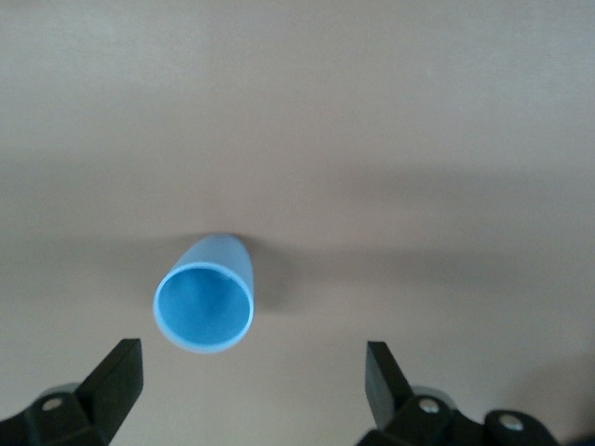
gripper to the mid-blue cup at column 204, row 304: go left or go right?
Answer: Left, that's it.
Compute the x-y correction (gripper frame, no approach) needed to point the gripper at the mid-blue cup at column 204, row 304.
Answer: Go 2.5 in left and 2.1 in down.
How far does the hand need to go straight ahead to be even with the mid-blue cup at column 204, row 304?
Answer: Something like 7.8 in.
